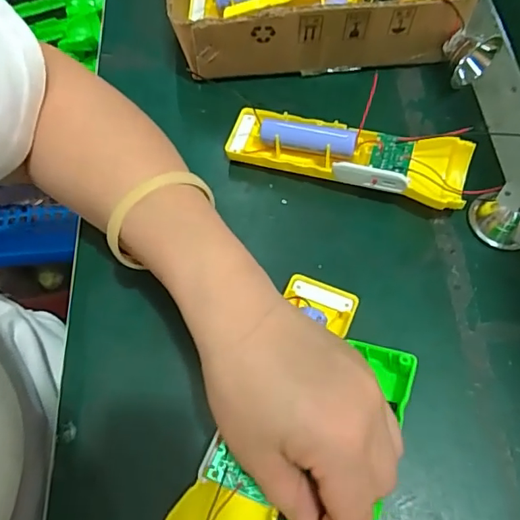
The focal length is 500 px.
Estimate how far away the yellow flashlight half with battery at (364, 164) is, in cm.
34.5
